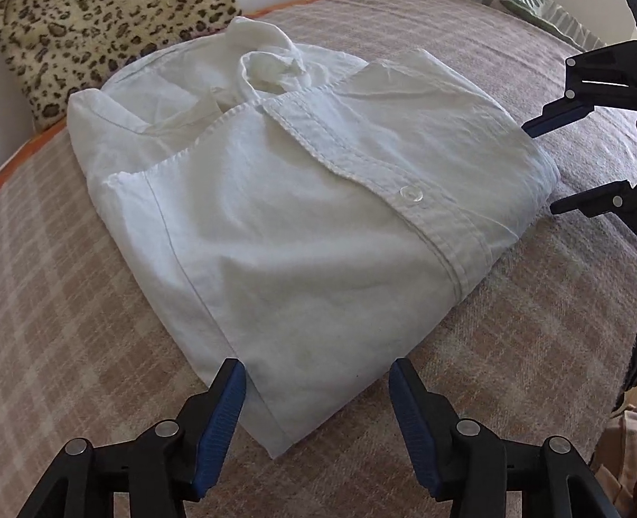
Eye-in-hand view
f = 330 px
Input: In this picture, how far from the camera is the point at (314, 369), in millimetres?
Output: 120 millimetres
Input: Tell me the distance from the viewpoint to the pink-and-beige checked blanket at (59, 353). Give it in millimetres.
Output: 148 millimetres
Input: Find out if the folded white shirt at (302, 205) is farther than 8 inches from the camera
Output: no
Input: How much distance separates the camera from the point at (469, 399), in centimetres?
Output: 12.5 centimetres
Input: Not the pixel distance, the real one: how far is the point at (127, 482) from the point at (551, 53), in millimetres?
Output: 697 millimetres
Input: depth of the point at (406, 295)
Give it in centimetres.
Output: 12.8 centimetres
